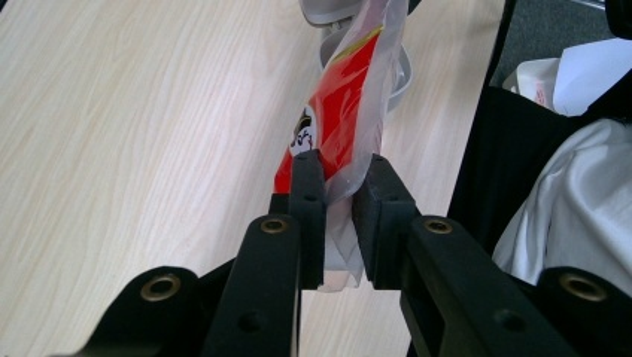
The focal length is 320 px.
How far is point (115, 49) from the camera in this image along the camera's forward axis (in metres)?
0.40

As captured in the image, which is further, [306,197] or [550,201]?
[550,201]

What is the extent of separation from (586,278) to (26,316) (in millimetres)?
469

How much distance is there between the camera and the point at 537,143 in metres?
0.44

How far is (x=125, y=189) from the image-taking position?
0.36 m

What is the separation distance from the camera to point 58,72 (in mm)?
391

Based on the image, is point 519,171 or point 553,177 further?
point 519,171

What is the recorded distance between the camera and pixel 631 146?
1.213 feet

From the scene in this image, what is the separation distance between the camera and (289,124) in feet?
1.22

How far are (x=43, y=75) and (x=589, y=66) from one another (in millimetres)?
1238

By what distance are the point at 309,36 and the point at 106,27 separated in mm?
255

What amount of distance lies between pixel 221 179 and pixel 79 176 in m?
0.16

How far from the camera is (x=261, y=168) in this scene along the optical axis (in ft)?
1.20

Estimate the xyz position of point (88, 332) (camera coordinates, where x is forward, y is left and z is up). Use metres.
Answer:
(0.336, 0.238, -0.161)

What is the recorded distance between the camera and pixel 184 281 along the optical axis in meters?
0.06

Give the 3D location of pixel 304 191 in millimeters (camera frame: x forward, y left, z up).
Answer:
(90, 3, -3)

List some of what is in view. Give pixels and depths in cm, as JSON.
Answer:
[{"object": "pouch", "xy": [351, 112], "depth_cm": 11.0}]

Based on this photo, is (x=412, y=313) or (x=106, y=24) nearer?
(x=412, y=313)
